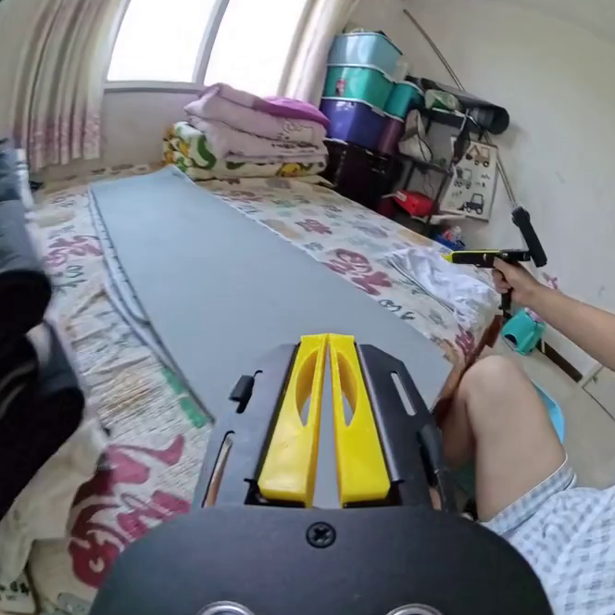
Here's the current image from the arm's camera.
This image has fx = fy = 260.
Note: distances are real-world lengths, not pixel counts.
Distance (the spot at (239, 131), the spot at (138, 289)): 1.40 meters
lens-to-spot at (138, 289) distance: 0.55 meters
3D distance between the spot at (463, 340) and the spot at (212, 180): 1.66 meters
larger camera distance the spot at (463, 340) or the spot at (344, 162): the spot at (344, 162)
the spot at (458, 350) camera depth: 0.71 meters
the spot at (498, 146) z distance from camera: 1.96 meters
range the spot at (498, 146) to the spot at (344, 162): 1.68 meters
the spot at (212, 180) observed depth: 1.54 meters
